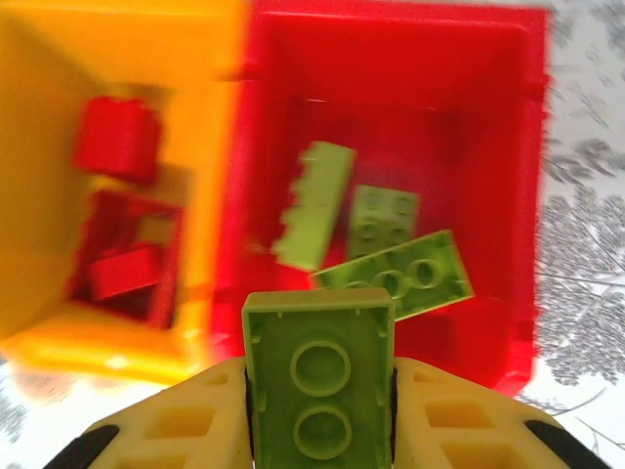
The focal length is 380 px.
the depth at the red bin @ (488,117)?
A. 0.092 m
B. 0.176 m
B.
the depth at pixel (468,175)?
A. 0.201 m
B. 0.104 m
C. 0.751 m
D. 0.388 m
A.
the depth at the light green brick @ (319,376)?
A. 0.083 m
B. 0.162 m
A.
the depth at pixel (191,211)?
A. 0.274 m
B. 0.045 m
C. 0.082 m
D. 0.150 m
D.
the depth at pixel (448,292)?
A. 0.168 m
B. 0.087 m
A.
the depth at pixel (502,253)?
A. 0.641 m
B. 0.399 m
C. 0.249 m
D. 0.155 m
D.
